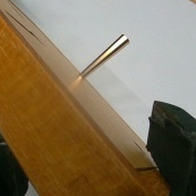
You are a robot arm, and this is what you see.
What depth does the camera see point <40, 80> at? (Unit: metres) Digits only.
0.064
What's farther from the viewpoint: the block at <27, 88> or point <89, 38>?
point <89, 38>
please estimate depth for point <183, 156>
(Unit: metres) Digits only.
0.075
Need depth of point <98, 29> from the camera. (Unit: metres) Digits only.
0.260
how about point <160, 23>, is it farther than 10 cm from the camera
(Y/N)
Y
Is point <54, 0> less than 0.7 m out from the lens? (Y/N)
Y
